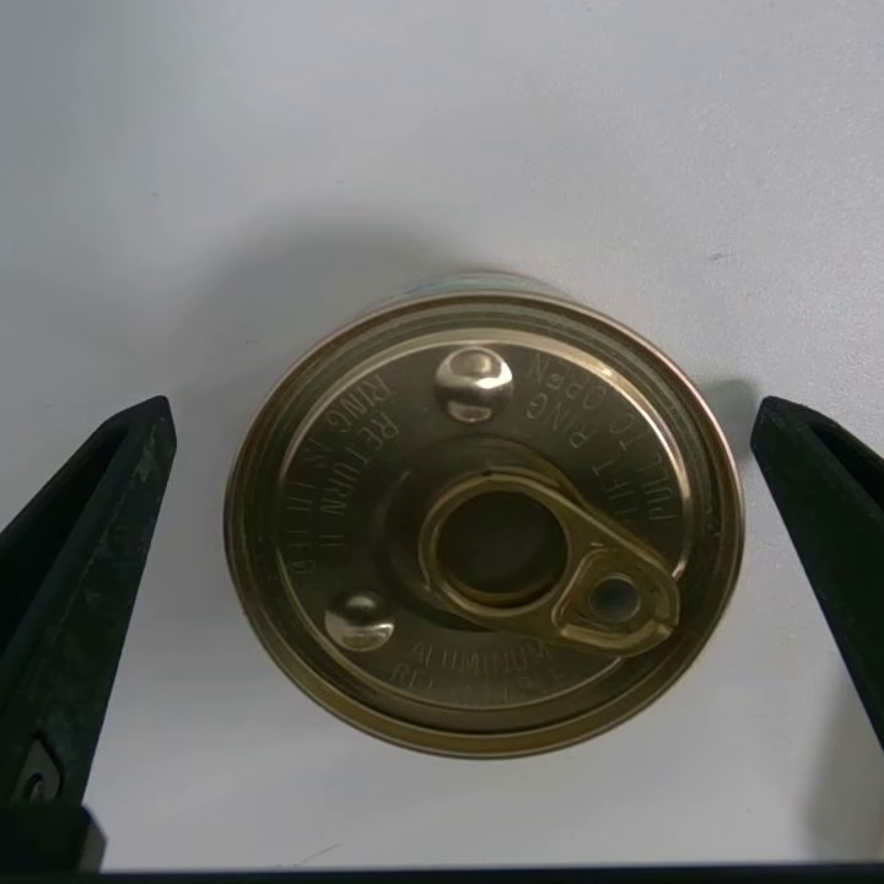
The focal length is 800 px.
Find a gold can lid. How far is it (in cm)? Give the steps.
Pixel: (481, 526)
Edges: (267, 402), (702, 646)
Size in the image = sqrt((702 - 267)**2 + (646 - 402)**2) = 499 px
Actual size ~ 6.6 cm
Depth = focal length * actual size / size in the image = 800 * 6.6 / 499 = 10.6 cm
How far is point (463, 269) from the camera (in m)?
0.130
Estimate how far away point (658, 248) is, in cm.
12.6
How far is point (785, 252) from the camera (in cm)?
12.5
